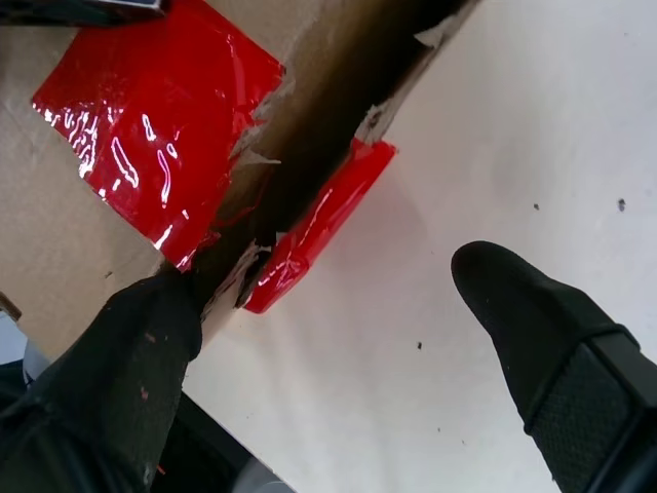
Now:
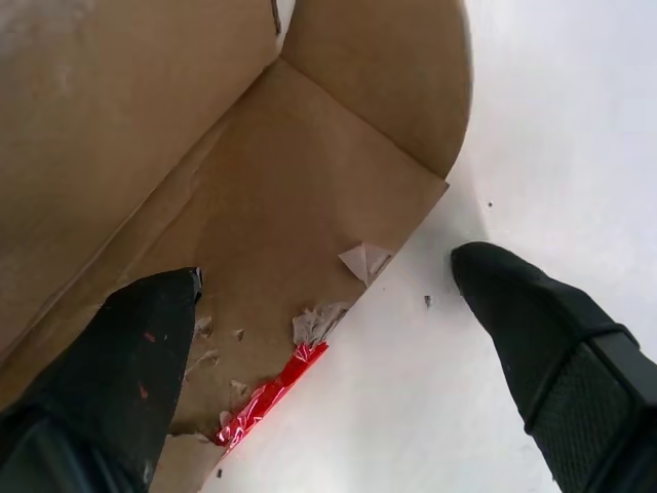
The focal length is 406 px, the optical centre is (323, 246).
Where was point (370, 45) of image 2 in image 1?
out of view
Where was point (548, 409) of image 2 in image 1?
on the gripper
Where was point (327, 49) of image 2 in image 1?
out of view
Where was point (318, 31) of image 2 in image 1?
out of view
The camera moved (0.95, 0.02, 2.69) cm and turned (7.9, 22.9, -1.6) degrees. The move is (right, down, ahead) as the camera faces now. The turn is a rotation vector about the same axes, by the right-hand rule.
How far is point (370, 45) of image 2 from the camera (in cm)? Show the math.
Match in image 1: out of view, so can't triangulate
Estimated depth ≈ 9.3 cm
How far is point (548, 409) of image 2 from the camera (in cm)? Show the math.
Match in image 1: it moves with the camera, so can't triangulate
Estimated depth ≈ 6.8 cm
